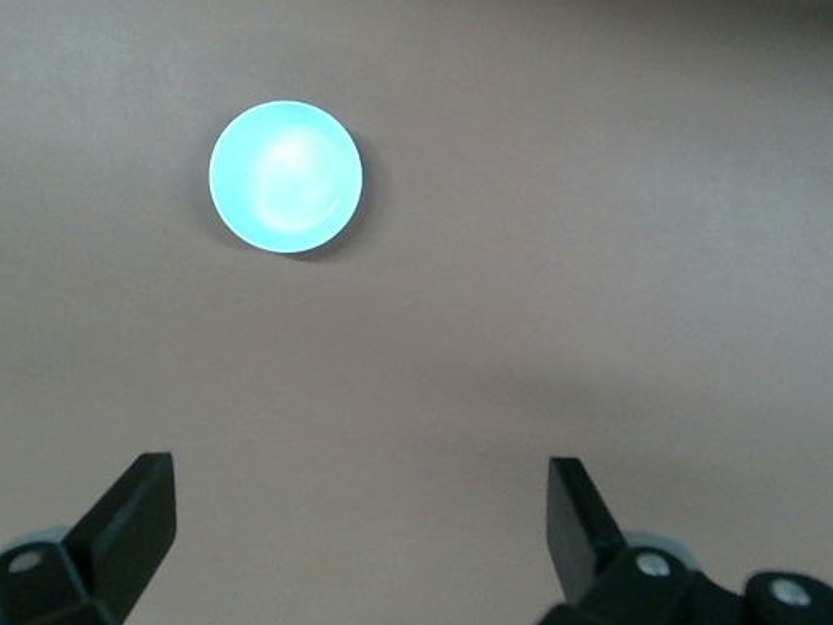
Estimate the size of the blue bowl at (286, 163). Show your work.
Physical size ~ 12.0 cm
Edges: (210, 177), (361, 177)
Size in the image = 361 - 210 = 151 px
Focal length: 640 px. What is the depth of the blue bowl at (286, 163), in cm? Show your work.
Distance = focal length * physical size / size in the image = 640 * 12.0 / 151 = 50.9 cm
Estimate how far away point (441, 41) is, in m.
0.546
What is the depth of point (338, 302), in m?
0.550
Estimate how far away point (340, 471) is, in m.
0.557
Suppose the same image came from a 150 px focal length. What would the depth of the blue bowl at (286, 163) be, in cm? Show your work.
Distance = focal length * physical size / size in the image = 150 * 12.0 / 151 = 11.9 cm
